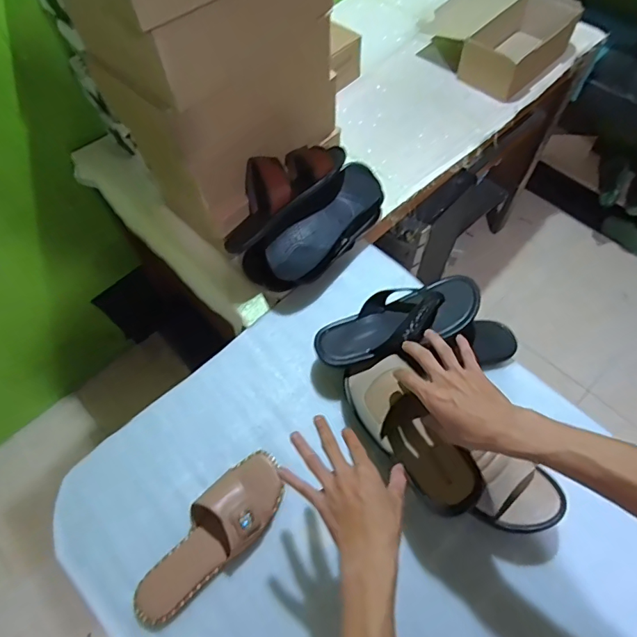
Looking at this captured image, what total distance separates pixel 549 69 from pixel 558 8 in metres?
0.144

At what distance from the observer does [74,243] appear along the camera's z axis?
1218 mm

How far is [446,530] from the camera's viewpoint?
62.2 centimetres

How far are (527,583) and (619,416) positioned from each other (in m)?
1.092

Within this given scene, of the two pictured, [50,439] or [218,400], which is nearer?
[218,400]

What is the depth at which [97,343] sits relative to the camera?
1.525 metres

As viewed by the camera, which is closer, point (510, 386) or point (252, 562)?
point (252, 562)

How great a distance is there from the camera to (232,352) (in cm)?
76.9

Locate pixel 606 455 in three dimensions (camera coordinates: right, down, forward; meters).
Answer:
(0.253, 0.121, 0.401)

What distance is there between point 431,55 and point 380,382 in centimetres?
96.6

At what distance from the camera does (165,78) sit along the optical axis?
21.22 inches

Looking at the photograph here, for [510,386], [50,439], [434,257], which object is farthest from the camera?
[50,439]

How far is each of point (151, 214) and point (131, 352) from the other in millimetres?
912

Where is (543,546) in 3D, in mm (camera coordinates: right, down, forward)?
(304, 308, 616)

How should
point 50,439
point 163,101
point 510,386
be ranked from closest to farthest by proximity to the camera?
point 163,101 → point 510,386 → point 50,439

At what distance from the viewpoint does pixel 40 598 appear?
50.57 inches

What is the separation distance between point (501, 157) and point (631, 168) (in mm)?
487

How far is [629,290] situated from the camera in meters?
1.670

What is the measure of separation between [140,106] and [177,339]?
1026 mm

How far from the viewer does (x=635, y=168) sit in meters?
1.570

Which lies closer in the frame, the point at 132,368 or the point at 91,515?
the point at 91,515

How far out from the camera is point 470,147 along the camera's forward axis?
1014 mm

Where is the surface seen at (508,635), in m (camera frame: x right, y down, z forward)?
(0.237, 0.396, 0.570)
